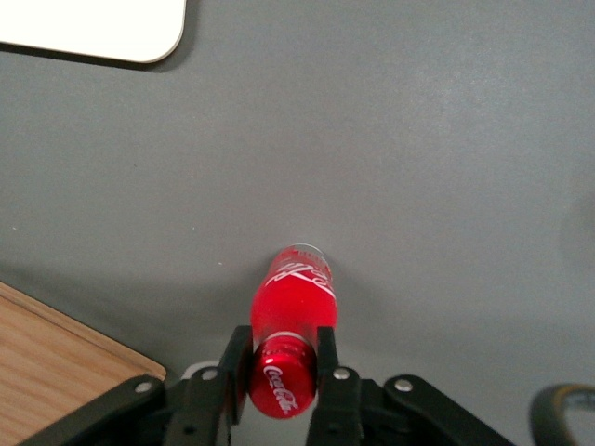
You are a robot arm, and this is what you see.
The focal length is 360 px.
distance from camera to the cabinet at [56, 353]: 274 mm
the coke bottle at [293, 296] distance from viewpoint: 190 mm
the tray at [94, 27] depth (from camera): 294 mm
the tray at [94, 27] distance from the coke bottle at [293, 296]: 282 mm
